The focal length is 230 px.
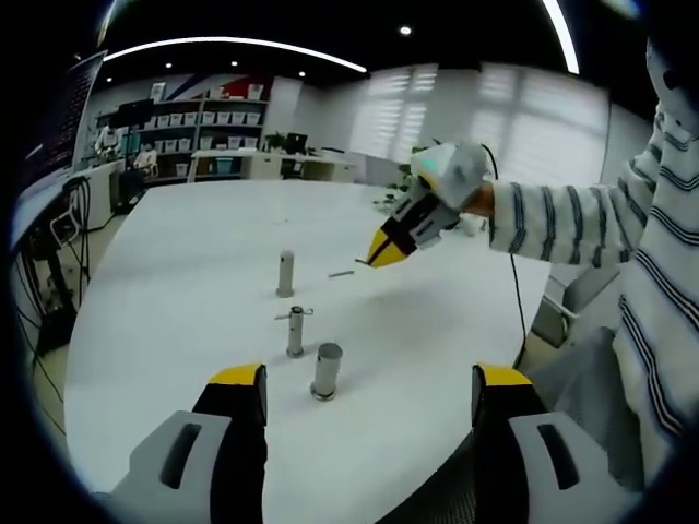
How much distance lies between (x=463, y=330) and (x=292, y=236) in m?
0.398

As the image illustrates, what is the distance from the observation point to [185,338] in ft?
0.646

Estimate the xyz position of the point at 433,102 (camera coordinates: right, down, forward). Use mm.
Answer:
(937, -2278, 2495)

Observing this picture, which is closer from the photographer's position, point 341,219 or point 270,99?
point 341,219

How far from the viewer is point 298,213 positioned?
65.1cm

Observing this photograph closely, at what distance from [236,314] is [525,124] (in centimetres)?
287.4

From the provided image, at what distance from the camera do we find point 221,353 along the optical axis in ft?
0.666

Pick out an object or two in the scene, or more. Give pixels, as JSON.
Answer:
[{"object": "striped sleeve", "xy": [568, 218]}]

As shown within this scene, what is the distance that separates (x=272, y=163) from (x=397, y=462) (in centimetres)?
299.2

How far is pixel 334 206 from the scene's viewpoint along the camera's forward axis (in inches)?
31.51

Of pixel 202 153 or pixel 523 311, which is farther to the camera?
pixel 202 153

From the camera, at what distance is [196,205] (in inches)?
21.56

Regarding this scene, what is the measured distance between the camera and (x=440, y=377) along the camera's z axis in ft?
0.815

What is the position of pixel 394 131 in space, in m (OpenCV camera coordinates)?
(0.455, -2.074, 3.083)

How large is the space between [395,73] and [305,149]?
6.699 feet

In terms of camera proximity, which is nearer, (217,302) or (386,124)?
(217,302)

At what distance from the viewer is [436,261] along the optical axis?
22.31 inches

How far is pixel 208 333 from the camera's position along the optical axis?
218 mm
